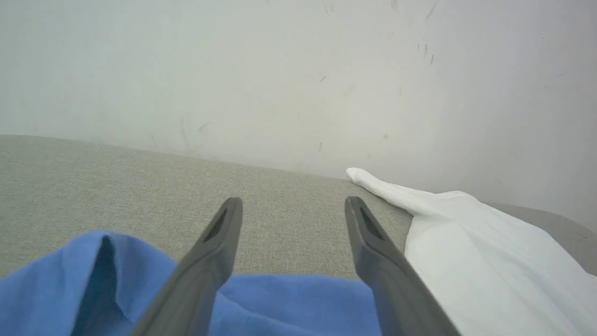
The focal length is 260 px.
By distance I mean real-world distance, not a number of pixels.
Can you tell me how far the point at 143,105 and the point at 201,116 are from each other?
102 millimetres

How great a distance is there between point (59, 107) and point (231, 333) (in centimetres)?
54.6

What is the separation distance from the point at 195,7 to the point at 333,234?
0.39m

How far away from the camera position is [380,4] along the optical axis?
16.30 inches

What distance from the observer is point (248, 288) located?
18.6 centimetres

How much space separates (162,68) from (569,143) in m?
0.86

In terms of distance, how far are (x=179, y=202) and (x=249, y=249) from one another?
3.85 inches

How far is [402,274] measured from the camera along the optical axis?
0.230ft

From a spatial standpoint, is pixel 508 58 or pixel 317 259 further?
pixel 508 58

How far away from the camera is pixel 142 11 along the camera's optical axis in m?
0.40

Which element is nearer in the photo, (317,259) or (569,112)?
(317,259)

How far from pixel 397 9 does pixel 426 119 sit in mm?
211

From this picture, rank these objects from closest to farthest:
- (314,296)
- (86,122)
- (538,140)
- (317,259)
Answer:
(314,296) → (317,259) → (86,122) → (538,140)

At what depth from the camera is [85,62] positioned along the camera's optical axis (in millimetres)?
436

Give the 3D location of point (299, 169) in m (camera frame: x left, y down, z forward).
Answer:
(0.000, 0.005, 0.566)

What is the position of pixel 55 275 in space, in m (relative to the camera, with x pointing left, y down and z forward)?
(0.131, 0.058, 0.140)

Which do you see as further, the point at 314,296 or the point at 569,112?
the point at 569,112

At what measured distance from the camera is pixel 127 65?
1.453ft

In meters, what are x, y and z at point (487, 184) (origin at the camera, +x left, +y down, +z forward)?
(-0.448, 0.039, 0.617)

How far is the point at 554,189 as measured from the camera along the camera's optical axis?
0.64m

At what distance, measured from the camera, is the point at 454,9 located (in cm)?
42.1

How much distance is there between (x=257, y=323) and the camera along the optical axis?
0.16m

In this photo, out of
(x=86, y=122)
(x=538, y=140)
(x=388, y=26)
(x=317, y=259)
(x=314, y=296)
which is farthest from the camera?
(x=538, y=140)
